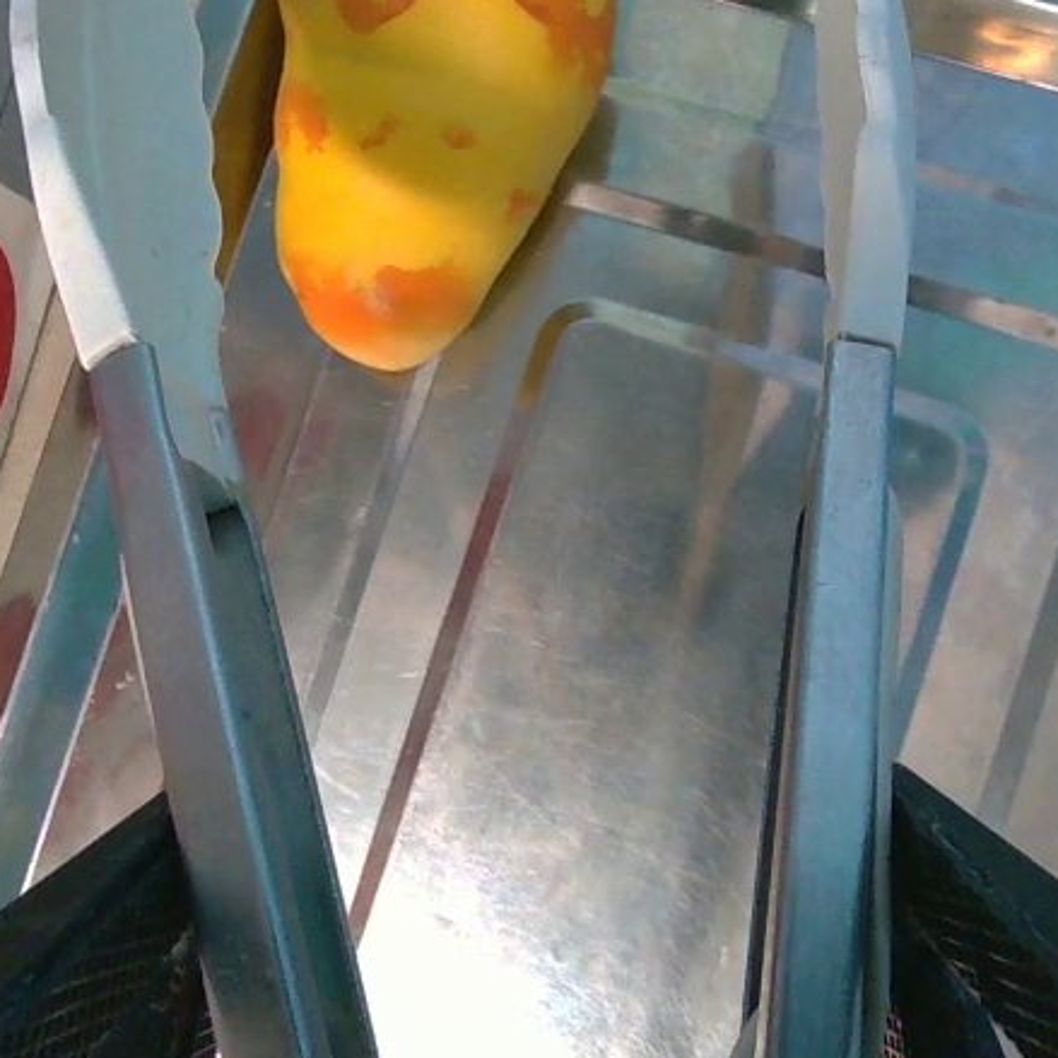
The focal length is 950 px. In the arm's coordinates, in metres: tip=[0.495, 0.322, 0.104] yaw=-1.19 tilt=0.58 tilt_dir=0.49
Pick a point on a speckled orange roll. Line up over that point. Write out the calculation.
Speckled orange roll: at (447, 39)
Spot straight below the gripper: (580, 700)
Error right in the picture ≈ -0.018 m
Error up in the picture ≈ 0.108 m
Picture right, in the arm's axes = (cos(yaw), sin(yaw)) = (cos(-1.19), sin(-1.19)) = (0.372, -0.928)
Picture up, in the arm's axes = (-sin(yaw), cos(yaw)) = (0.928, 0.372)
Move = error right × picture right + error up × picture up = -0.018 × (0.372, -0.928) + 0.108 × (0.928, 0.372) = (0.094, 0.057) m
New position = tip + move = (0.495, 0.322) + (0.094, 0.057) = (0.589, 0.379) m
Length of the move = √(0.094² + 0.057²) = 0.110 m
Lined up to begin with (within 0.02 m)? 0.110 ≥ 0.02, so no
